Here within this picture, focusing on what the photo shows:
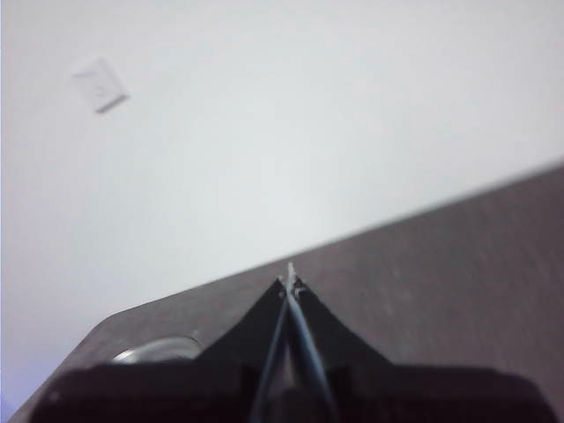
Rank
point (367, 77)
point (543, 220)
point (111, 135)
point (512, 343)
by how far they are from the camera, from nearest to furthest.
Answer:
point (512, 343) < point (543, 220) < point (367, 77) < point (111, 135)

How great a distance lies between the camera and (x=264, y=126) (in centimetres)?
81.2

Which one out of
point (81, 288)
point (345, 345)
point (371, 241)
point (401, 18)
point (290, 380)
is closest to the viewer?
point (345, 345)

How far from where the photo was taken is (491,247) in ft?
2.01

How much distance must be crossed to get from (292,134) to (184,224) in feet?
1.13

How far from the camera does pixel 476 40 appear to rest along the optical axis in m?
0.68

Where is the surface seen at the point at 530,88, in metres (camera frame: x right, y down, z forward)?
(0.418, -0.211, 0.690)

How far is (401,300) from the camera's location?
23.70 inches

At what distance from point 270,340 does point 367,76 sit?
28.23 inches

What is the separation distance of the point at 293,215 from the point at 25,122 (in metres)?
0.64

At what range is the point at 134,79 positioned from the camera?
81.7 cm

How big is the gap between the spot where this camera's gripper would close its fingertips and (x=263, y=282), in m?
0.74

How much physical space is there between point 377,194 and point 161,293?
24.38 inches

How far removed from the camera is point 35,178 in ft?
3.16

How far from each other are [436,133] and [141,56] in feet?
1.95

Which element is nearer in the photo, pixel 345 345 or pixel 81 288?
pixel 345 345

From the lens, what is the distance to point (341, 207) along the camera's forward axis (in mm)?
856

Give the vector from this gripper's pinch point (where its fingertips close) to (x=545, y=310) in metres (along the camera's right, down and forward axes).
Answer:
(0.302, 0.092, 0.334)

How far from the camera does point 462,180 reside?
0.78 m

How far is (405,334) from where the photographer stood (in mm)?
538

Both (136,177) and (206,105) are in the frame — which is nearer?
(206,105)

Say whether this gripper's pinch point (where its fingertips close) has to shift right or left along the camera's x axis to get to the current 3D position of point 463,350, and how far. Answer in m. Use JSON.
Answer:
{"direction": "right", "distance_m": 0.207}

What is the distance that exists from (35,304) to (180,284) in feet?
1.53

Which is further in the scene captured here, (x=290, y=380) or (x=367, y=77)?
(x=367, y=77)

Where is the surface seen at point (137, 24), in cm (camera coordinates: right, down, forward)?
(-29.3, -35.9, 76.9)

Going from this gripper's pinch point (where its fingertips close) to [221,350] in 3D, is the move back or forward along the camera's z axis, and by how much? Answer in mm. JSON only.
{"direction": "back", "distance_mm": 50}

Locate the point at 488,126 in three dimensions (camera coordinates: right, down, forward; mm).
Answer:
(364, -153, 729)
